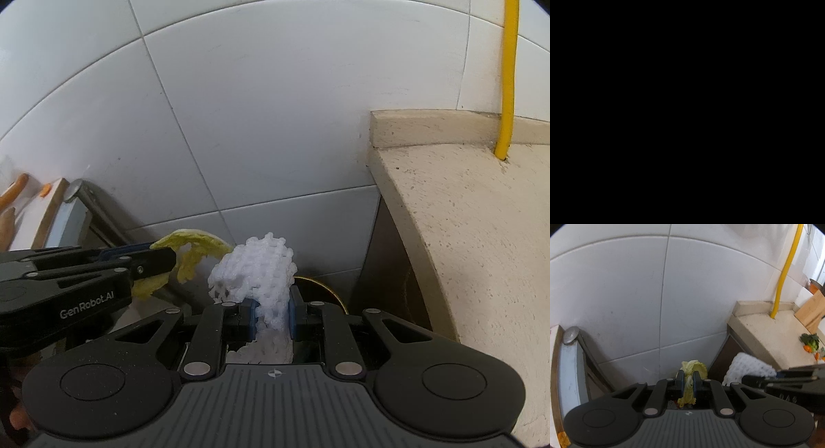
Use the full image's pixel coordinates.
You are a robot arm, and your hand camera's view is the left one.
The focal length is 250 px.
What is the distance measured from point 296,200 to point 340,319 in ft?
0.908

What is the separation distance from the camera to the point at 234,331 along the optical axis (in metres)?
0.088

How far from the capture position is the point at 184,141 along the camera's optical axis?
25.8cm

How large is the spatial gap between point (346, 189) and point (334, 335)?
0.960 feet

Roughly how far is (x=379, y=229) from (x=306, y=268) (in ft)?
0.577

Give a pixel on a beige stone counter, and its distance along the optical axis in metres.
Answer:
(457, 221), 0.193 metres

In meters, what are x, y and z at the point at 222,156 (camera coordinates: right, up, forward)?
(-0.059, 0.086, 0.281)

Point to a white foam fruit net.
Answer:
(256, 273)

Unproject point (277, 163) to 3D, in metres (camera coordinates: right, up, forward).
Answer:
(0.004, 0.081, 0.296)

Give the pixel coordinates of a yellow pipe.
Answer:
(508, 79)

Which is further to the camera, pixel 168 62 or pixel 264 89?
pixel 264 89

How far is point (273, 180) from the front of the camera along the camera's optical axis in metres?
0.316

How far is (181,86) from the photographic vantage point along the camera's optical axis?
0.207 m

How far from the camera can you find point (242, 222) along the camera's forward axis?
1.241 feet

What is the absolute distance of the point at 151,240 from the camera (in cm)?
39.3

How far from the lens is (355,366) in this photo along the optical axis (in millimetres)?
56

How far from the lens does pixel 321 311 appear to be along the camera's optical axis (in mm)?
91

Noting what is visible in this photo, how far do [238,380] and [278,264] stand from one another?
0.252ft

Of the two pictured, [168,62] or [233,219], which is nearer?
[168,62]

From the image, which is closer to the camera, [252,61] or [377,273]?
[252,61]
